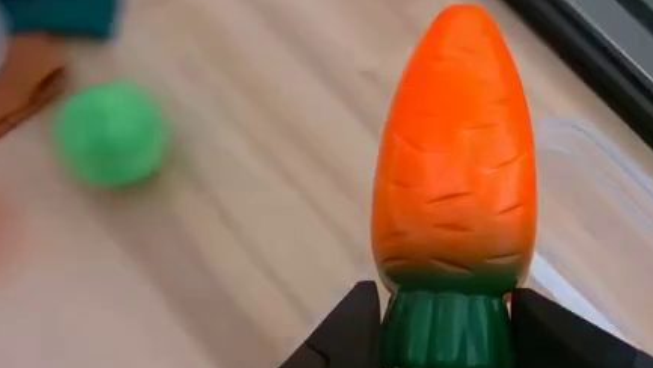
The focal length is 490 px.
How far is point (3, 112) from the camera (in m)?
0.260
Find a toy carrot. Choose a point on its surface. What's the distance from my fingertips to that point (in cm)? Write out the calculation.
Where the fingertips would meet: pixel (445, 308), depth ≈ 10.9 cm
Toy carrot: pixel (454, 198), depth ≈ 9.8 cm
Forward = object depth − fingertip depth = 9.8 − 10.9 = -1.1 cm
Right of the fingertips ≈ 0.1 cm
Down from the fingertips ≈ -2.4 cm
Distance = √(forward² + right² + down²) = √((-1.1)² + 0.1² + (-2.4)²) = 2.6 cm
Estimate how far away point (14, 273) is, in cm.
24.1
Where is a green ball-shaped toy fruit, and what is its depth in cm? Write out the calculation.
Pixel: (112, 125)
Edge pixels: (64, 159), (160, 111)
Span in pixels = √((160 − 64)² + (159 − 111)²) = 107 px
True span ≈ 4.9 cm
Depth = focal length × true span ÷ span in pixels = 490 × 4.9 ÷ 107 = 22.4 cm
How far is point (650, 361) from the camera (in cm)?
7.3
